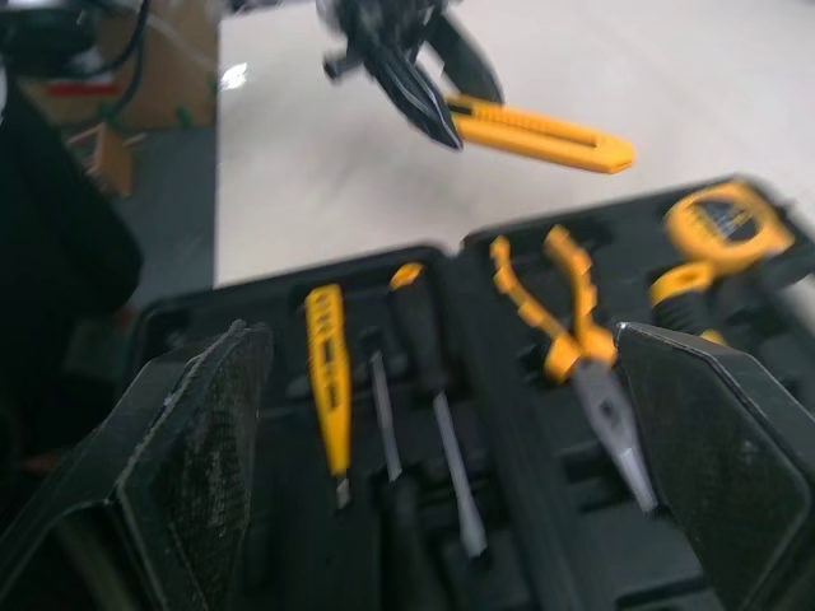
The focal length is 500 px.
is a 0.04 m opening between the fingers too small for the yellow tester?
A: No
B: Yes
A
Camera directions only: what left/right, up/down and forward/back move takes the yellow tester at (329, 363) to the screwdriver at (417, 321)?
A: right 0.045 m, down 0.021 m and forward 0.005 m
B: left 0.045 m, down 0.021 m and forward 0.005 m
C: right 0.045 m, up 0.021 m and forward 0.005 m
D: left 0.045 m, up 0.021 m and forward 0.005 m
C
